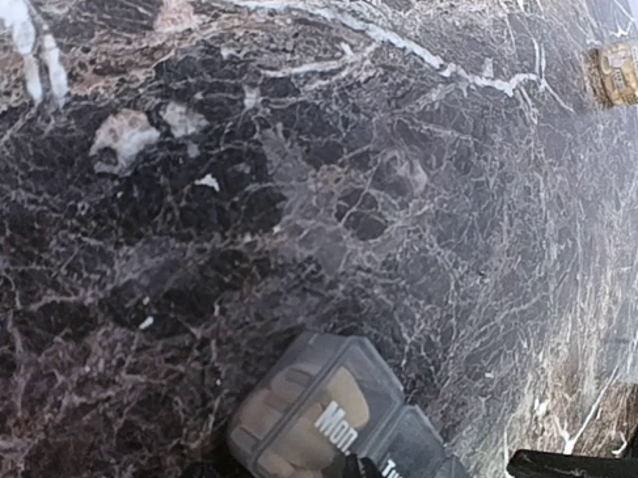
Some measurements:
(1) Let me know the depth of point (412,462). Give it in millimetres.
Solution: 107
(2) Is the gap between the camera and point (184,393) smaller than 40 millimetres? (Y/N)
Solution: N
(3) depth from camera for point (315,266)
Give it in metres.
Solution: 0.120
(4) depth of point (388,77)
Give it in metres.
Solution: 0.140
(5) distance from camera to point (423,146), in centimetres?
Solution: 14.9
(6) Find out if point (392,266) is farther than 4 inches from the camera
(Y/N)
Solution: Y
